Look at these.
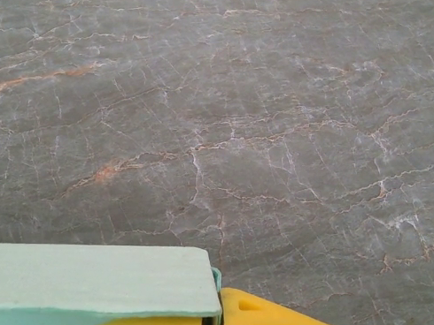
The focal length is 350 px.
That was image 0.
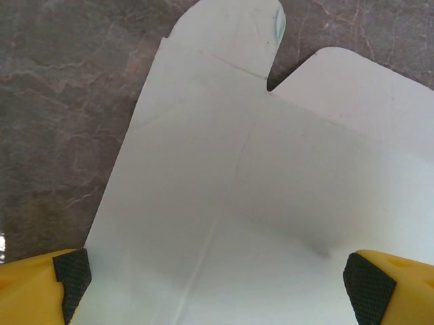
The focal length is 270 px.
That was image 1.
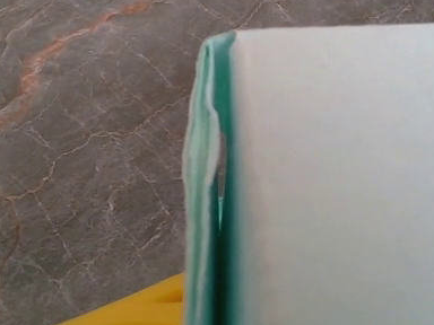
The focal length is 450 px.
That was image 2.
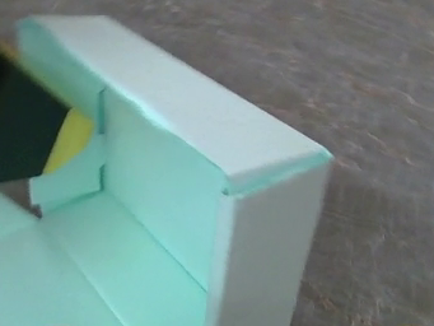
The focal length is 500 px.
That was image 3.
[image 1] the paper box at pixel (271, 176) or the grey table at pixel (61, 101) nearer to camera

the grey table

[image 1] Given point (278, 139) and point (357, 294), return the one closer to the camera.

point (357, 294)

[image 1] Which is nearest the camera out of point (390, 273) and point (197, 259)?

point (390, 273)

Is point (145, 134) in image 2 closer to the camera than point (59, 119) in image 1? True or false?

false

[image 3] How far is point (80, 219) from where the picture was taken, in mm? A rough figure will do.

about 262 mm

